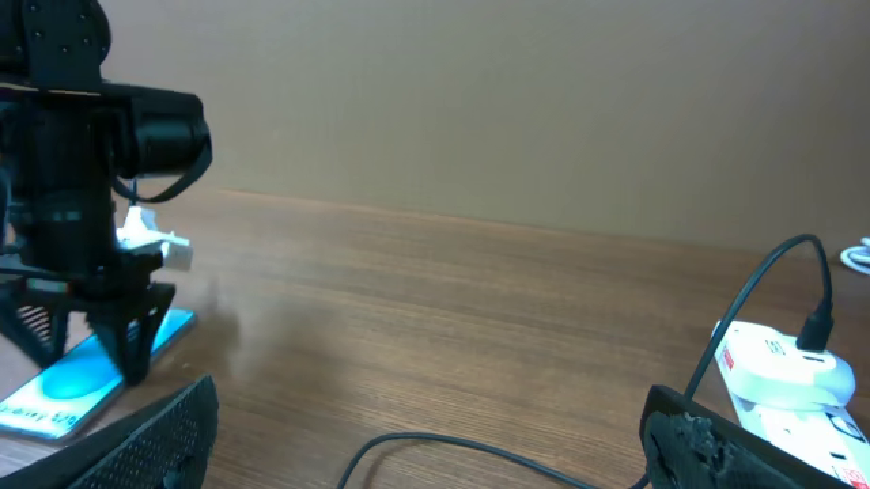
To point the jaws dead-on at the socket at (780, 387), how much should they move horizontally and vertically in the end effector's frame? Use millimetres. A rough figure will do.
227 millimetres right, then 133 millimetres down.
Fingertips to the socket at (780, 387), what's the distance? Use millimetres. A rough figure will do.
303 millimetres.
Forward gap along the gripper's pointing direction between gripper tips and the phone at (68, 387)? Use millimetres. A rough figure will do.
178 millimetres.
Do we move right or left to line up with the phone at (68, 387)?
Left.
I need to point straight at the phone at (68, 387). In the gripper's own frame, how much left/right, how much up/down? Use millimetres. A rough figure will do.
271 millimetres left, then 162 millimetres down.
